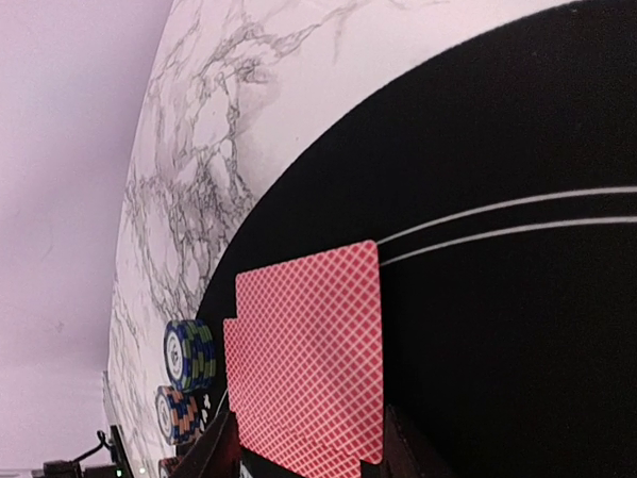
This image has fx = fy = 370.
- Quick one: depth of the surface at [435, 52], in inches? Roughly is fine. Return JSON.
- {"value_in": 4}
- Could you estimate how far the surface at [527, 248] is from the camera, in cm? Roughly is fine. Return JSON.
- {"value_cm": 7}
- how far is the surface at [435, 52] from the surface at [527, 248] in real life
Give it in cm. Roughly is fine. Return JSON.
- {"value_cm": 6}
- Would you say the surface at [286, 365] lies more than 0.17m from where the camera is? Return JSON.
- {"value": false}
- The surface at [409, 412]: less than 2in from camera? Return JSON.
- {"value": false}
